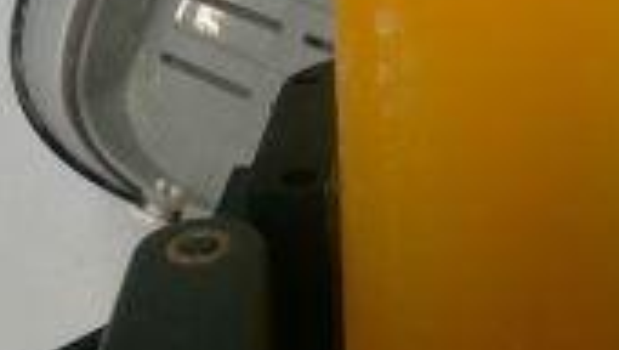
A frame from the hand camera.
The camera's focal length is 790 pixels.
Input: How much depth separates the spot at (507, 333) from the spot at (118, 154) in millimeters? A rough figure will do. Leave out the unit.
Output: 101
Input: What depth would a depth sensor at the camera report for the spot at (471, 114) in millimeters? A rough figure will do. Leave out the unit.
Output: 70
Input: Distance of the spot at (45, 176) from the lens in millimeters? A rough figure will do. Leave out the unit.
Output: 219
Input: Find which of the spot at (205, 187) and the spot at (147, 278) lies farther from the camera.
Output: spot at (205, 187)
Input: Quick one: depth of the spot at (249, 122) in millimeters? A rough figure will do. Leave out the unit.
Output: 170
